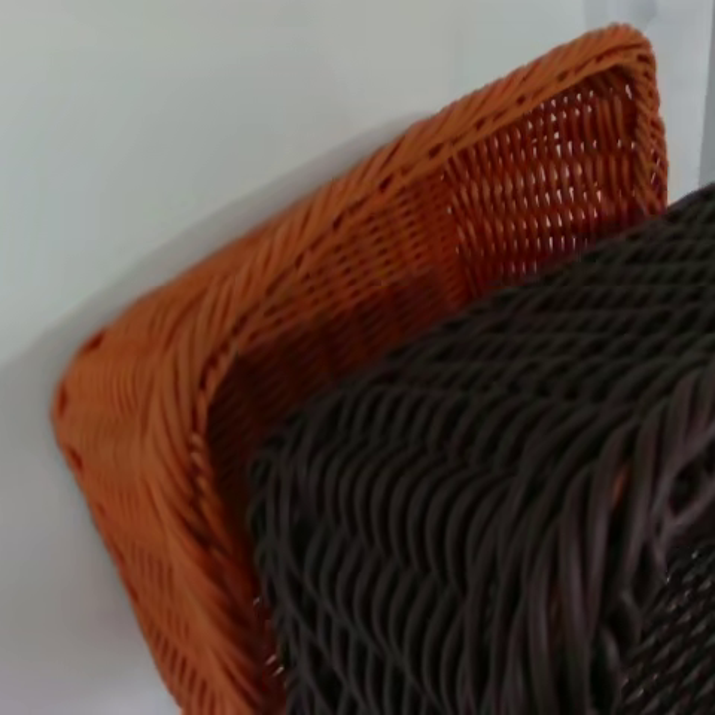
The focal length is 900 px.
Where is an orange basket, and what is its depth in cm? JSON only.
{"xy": [356, 283], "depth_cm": 38.1}
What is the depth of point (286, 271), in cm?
23.7
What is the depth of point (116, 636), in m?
0.33
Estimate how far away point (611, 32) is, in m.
0.34
